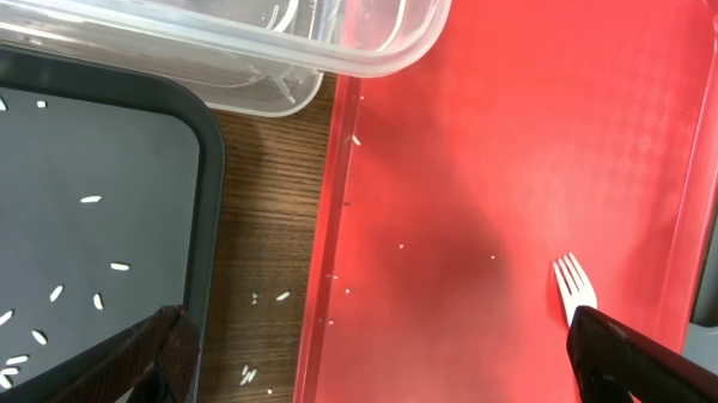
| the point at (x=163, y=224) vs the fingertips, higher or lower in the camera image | higher |
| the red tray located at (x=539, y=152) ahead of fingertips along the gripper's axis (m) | 0.151 |
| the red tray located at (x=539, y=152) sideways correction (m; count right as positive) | 0.095 |
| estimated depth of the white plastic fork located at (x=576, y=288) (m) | 0.254 |
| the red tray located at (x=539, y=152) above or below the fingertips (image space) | above |
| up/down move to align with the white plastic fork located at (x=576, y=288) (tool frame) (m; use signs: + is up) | -0.099 |
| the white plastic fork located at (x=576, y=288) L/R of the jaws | right |
